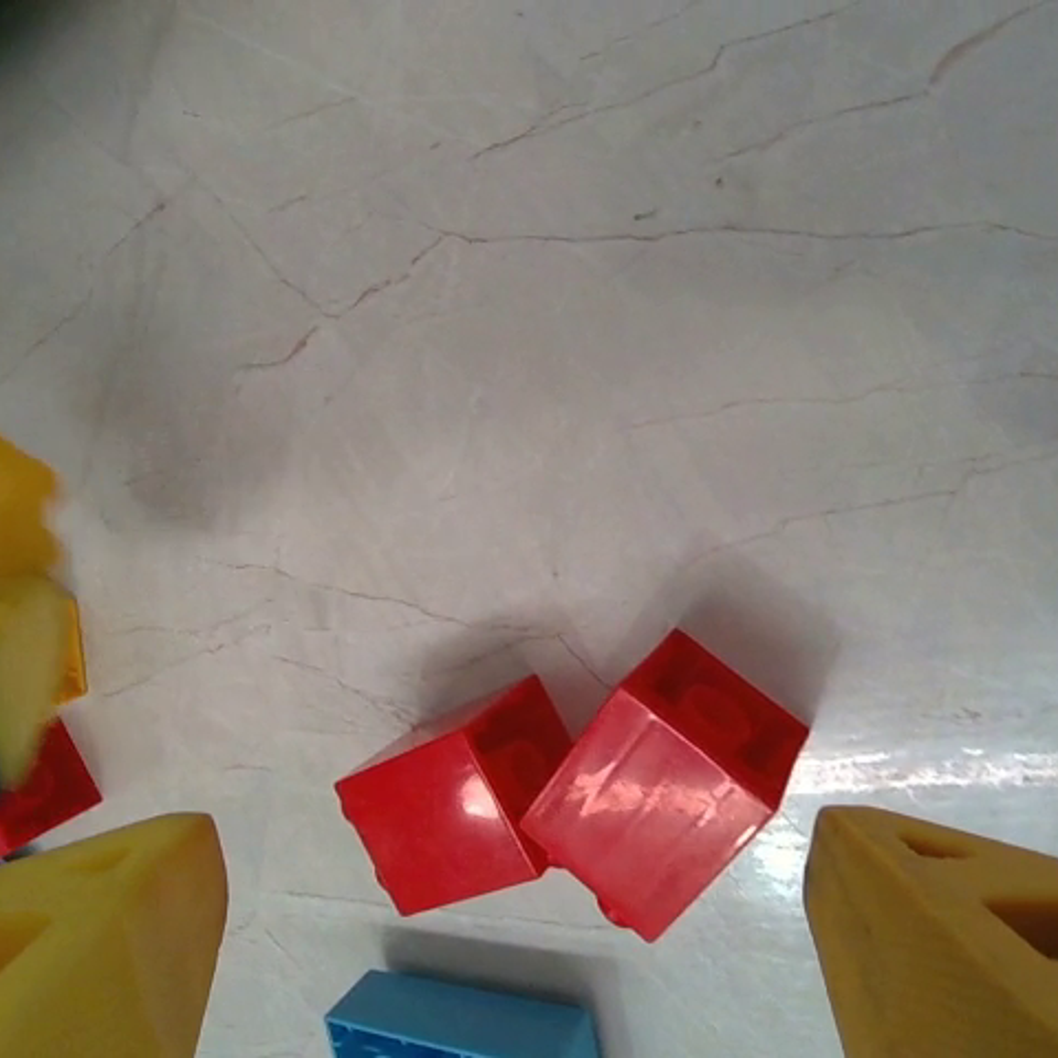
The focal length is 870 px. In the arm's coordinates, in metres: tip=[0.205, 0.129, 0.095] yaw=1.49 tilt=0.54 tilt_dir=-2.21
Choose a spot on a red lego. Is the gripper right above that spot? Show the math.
Red lego: at (668, 783)
Spot straight below the gripper: (692, 662)
Error right in the picture ≈ 0.000 m
Error up in the picture ≈ -0.016 m
Picture right, in the arm's axes = (cos(yaw), sin(yaw)) = (cos(1.49), sin(1.49)) = (0.081, 0.997)
Picture up, in the arm's axes = (-sin(yaw), cos(yaw)) = (-0.997, 0.081)
Move = error right × picture right + error up × picture up = 0.000 × (0.081, 0.997) + (-0.016) × (-0.997, 0.081) = (0.016, -0.001) m
Target = tip + move = (0.205, 0.129) + (0.016, -0.001) = (0.221, 0.128) m
Length of the move = √(0.016² + (-0.001)²) = 0.016 m
Lined up (within 0.02 m)? 0.016 < 0.02, so yes
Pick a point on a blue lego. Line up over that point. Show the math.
Blue lego: at (393, 1015)
Spot straight below the gripper: (692, 662)
Error right in the picture ≈ -0.071 m
Error up in the picture ≈ -0.100 m
Picture right, in the arm's axes = (cos(yaw), sin(yaw)) = (cos(1.49), sin(1.49)) = (0.081, 0.997)
Picture up, in the arm's axes = (-sin(yaw), cos(yaw)) = (-0.997, 0.081)
Move = error right × picture right + error up × picture up = -0.071 × (0.081, 0.997) + (-0.100) × (-0.997, 0.081) = (0.094, -0.079) m
Target = tip + move = (0.205, 0.129) + (0.094, -0.079) = (0.299, 0.050) m
Length of the move = √(0.094² + (-0.079)²) = 0.123 m
Lined up already (within 0.02 m)? 0.123 ≥ 0.02, so no
